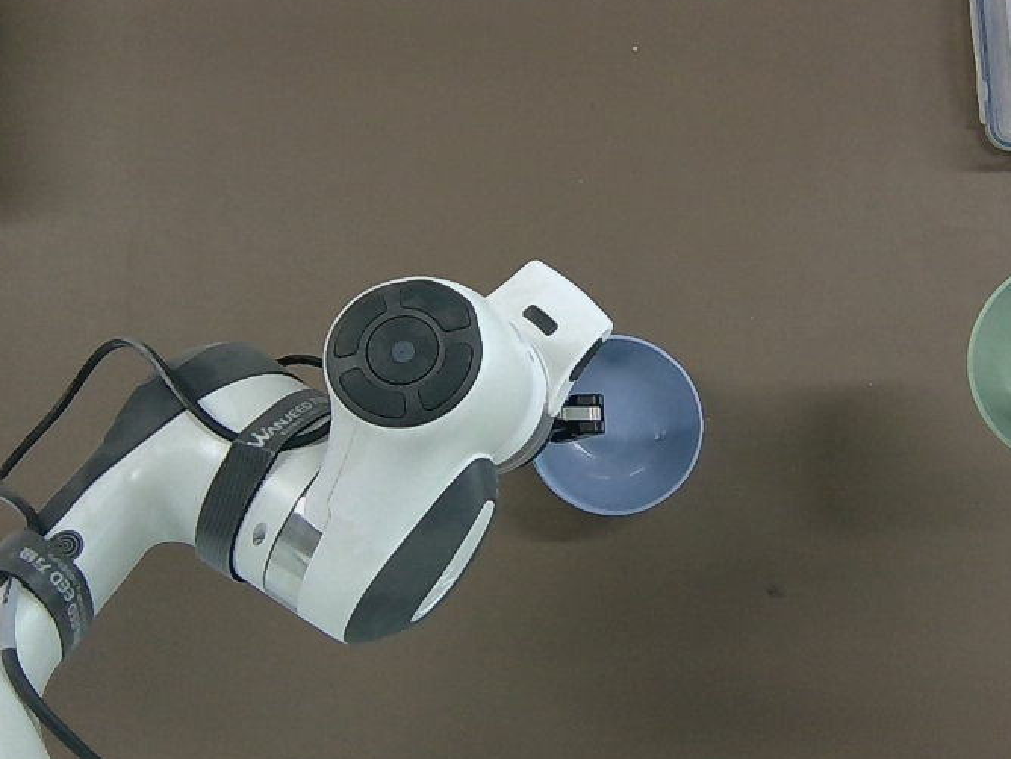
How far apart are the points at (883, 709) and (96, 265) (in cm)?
73.4
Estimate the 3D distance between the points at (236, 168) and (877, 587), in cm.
63.4
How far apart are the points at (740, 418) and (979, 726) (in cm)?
30.5
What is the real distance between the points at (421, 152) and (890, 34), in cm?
41.3
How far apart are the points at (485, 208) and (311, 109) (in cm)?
17.1
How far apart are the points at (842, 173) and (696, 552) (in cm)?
33.8
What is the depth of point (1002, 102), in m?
0.846
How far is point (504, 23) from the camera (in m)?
0.888
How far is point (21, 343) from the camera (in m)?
0.851
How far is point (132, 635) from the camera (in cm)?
82.3
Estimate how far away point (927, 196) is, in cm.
87.5
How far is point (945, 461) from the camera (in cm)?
84.4
